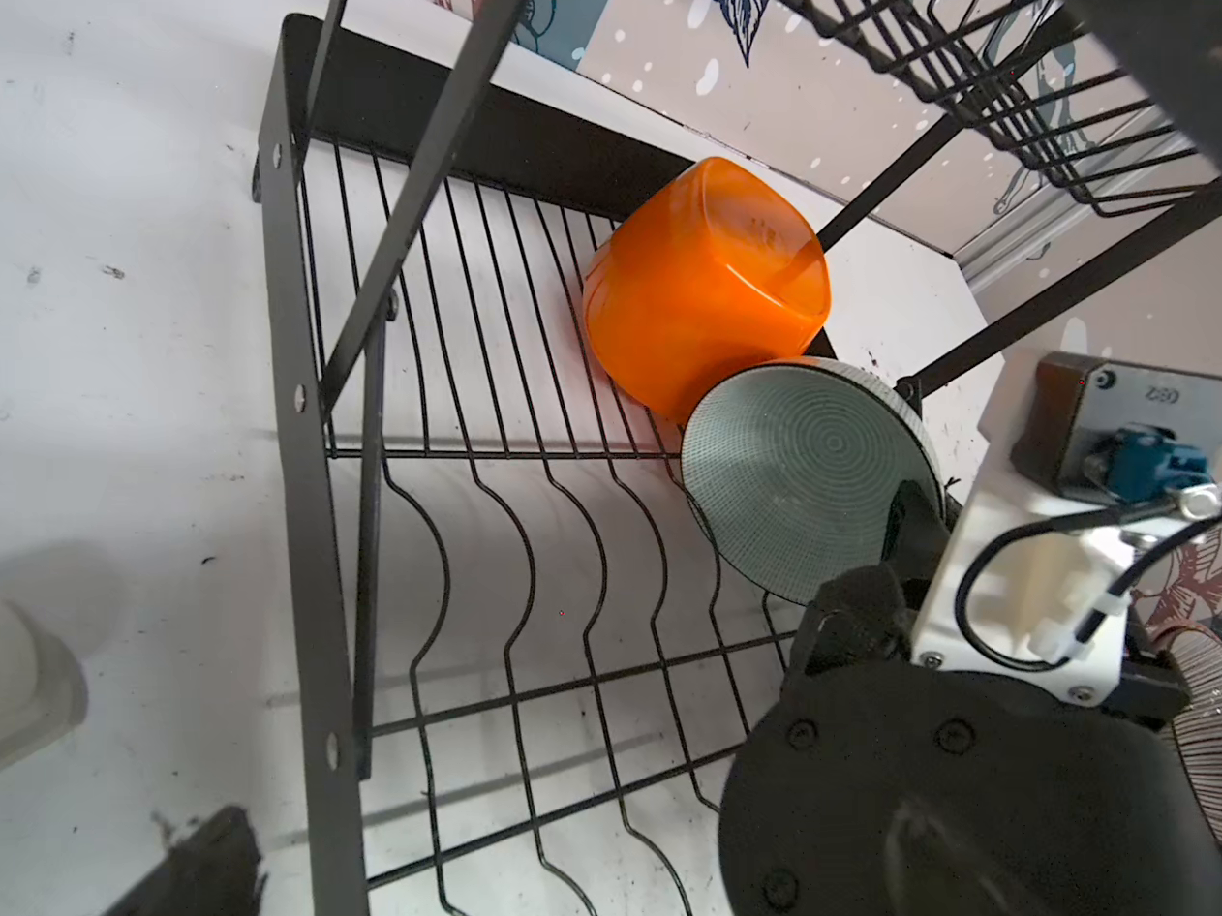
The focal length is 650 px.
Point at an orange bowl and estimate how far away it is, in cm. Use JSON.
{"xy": [711, 277], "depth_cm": 28.4}
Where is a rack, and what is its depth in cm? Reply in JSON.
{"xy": [524, 608], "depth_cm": 26.6}
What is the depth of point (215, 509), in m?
0.225
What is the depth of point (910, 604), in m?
0.206
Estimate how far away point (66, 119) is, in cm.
25.9
